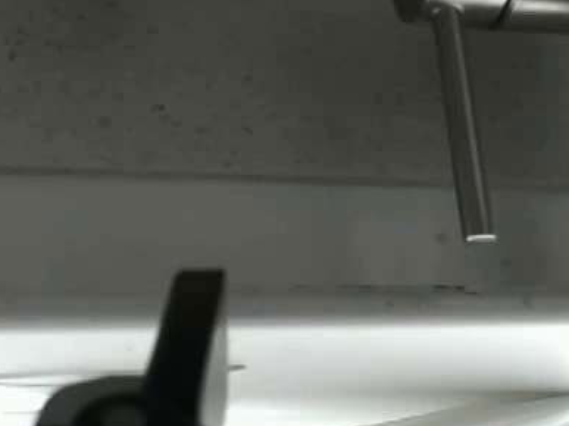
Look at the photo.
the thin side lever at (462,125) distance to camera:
13 inches.
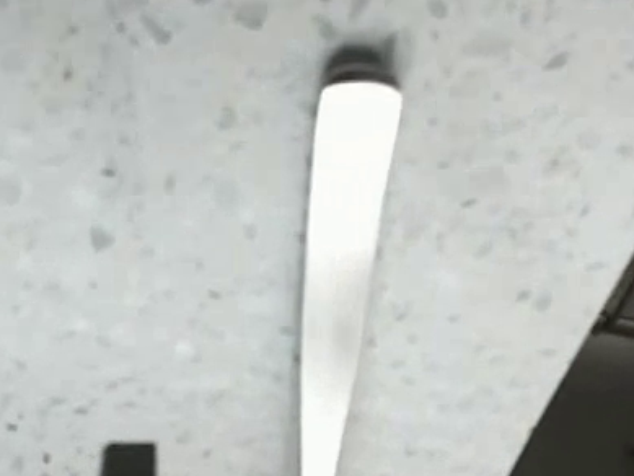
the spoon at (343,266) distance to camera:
8 inches.
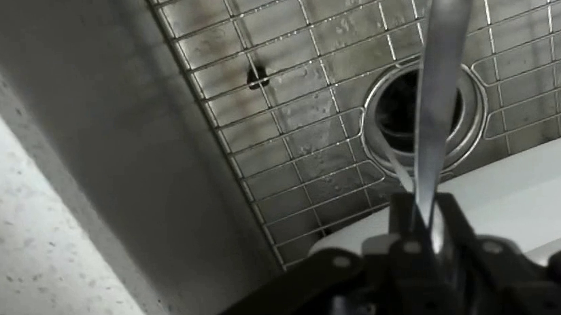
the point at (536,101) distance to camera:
18 inches.
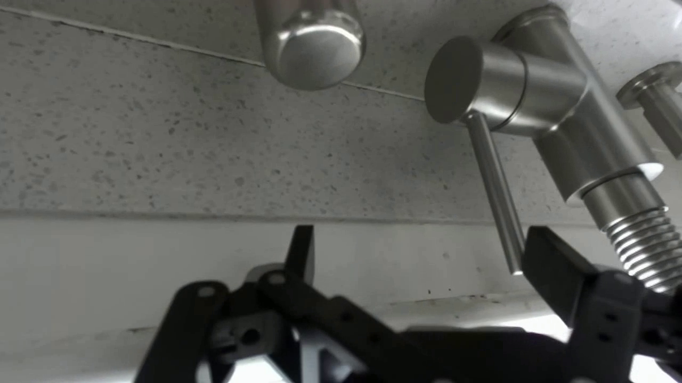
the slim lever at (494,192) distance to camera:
7 inches.
